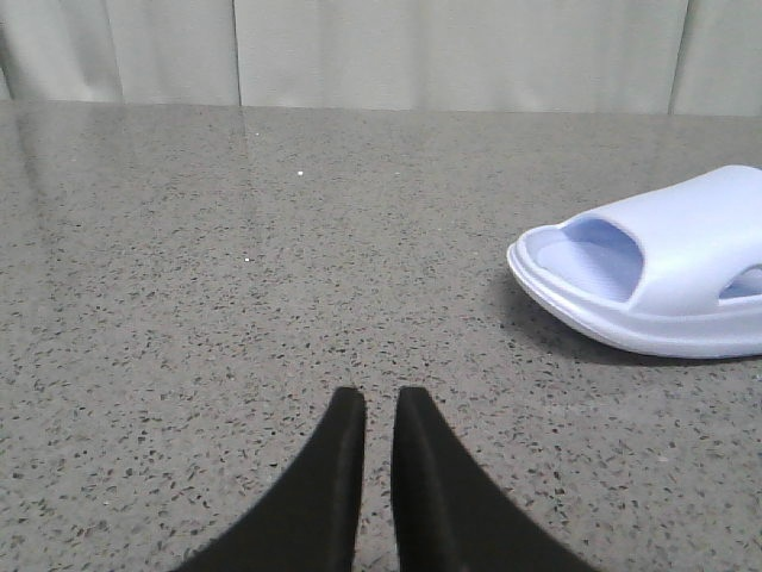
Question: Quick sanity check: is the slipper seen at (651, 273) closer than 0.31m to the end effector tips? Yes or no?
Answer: yes

